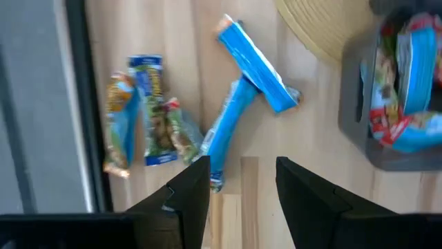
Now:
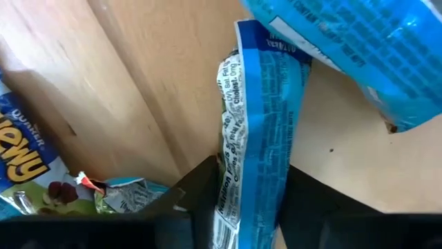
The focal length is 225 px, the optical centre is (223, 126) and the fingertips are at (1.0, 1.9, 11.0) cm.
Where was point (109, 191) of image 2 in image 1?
[180, 109]
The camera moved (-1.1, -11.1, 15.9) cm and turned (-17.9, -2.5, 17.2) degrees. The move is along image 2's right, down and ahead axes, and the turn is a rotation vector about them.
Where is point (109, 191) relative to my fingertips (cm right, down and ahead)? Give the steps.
Match in image 1: (180, 109)
Lens distortion: small
Corrected for the turn = (180, 109) rotated by (17.9, 2.5, -17.2) degrees = (173, 49)
Disparity in y = 49 - 191 = -142 px
Pixels from centre = 49 - 126 = -77 px
Depth = (focal length · move down - pixels from centre · move ahead) / disparity = (225 · (-11.1) - (-77) · 15.9) / (-142) = (-2497.5 - (-1224.3)) / (-142) = -1273.2 / (-142) = 9.0 cm
Right of the camera = (x - centre x) · depth / focal length = (109 - 223) · 9.0 / 225 = -4.6 cm
Down from the camera = (y - centre y) · depth / focal length = (191 - 126) · 9.0 / 225 = 2.6 cm
Offset = (right, down, depth) - fingertips = (-4.6, 2.6, 9.0) - (1.0, 1.9, 11.0) = (-5.6, 0.7, -2.0) cm
Would closing now pinch that exact spot? no
